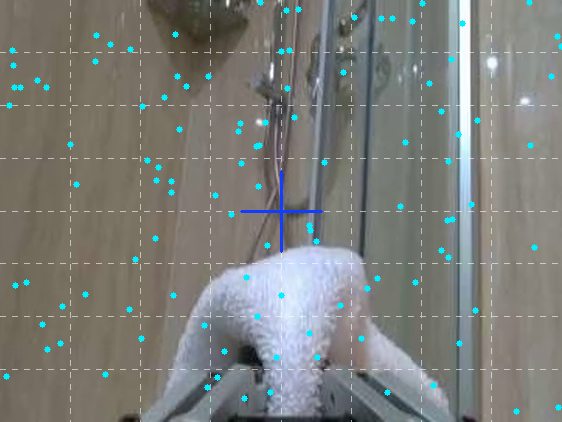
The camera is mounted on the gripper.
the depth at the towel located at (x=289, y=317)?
0.19 metres

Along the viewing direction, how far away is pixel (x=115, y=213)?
1.39 metres

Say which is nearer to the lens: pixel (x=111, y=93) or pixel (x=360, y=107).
pixel (x=360, y=107)

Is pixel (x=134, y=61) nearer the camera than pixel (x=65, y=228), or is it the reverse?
pixel (x=65, y=228)

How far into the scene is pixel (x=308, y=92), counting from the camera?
1.33 metres

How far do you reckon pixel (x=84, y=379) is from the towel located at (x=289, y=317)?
1.24 metres

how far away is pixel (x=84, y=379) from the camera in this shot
1.28 metres

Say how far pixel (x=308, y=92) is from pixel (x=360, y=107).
0.62 metres

